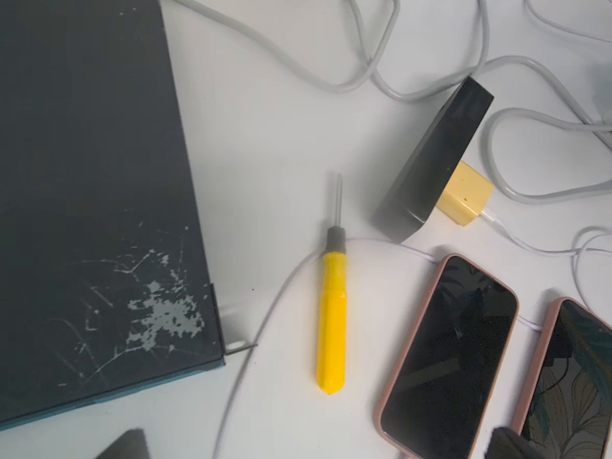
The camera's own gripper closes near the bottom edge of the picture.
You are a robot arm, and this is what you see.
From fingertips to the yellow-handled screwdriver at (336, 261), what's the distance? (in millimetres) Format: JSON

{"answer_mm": 173}

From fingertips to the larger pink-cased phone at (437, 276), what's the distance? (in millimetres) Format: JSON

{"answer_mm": 217}

